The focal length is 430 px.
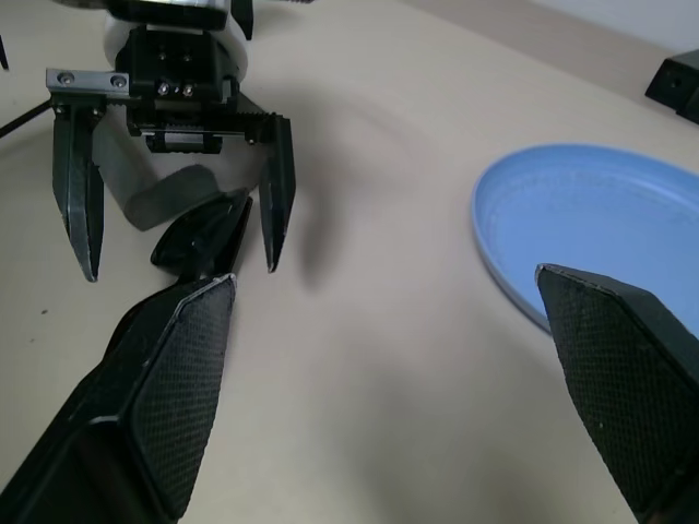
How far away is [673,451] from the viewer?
6.1 centimetres

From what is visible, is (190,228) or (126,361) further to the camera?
(190,228)

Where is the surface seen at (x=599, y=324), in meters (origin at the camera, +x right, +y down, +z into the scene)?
(0.046, 0.012, 0.077)

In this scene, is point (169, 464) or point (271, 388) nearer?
point (169, 464)

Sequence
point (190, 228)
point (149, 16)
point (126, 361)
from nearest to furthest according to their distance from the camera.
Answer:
point (126, 361), point (149, 16), point (190, 228)

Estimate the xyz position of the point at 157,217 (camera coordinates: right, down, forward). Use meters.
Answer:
(-0.116, -0.027, 0.264)

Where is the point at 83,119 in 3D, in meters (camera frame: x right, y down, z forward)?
(-0.110, -0.059, 0.178)

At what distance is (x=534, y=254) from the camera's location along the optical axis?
26.0cm

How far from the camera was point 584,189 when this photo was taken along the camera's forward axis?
12.14 inches

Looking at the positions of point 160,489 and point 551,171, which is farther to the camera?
point 551,171

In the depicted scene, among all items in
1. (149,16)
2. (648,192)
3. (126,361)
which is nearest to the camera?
(126,361)

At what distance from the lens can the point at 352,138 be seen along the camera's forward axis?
34.3 centimetres

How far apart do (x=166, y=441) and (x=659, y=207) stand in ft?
1.150

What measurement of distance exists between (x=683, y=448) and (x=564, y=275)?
39mm

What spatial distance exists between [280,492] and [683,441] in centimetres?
14.6

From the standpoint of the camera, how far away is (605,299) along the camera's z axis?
76mm

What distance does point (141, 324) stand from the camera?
0.069m

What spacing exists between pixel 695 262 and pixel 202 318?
312 mm

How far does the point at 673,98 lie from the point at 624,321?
0.491 meters

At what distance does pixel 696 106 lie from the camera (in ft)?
1.352

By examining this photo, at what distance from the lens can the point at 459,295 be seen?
240 mm

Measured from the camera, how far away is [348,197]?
0.292 m
